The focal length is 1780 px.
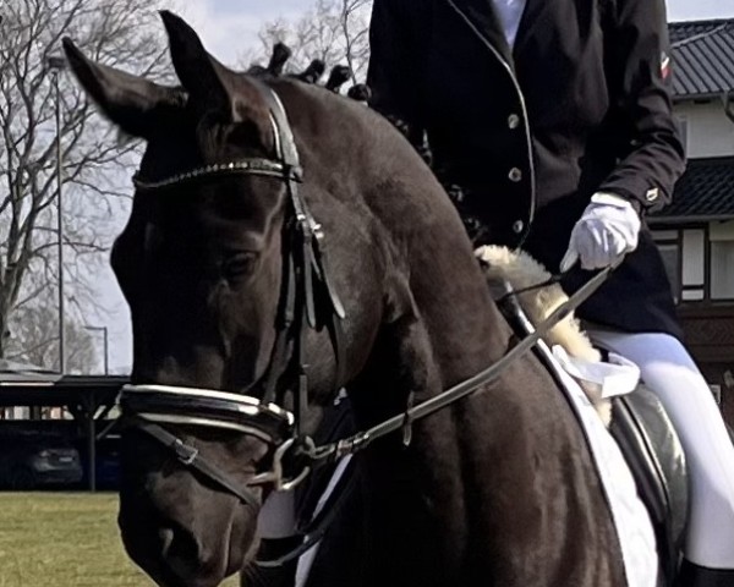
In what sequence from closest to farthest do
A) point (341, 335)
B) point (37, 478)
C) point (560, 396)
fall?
point (341, 335) → point (560, 396) → point (37, 478)

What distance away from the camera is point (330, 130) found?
3980 mm

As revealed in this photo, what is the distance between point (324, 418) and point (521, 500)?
54 cm

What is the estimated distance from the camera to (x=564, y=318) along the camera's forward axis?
4.71m

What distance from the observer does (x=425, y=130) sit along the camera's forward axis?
496 cm

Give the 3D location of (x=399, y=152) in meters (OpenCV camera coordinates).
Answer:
(0.08, -0.33, 4.16)

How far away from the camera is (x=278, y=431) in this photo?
3.69 m

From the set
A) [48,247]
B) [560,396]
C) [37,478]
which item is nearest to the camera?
[560,396]

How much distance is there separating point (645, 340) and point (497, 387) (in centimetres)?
82

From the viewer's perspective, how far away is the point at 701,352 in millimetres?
46500

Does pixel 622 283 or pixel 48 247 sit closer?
pixel 622 283

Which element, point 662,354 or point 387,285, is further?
point 662,354

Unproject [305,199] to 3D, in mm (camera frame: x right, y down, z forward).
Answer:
(-132, -201, 3809)

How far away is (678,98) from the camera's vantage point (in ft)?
158

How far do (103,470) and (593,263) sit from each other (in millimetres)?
39607

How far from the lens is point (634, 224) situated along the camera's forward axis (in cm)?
459

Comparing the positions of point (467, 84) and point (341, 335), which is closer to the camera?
point (341, 335)

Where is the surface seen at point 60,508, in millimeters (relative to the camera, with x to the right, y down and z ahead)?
(-5321, 3728, 30859)

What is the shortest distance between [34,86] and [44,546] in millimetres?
40469

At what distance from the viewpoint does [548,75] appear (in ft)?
16.0

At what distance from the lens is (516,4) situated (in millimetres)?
4926

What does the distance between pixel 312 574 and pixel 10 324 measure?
207 ft

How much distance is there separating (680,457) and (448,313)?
94 cm
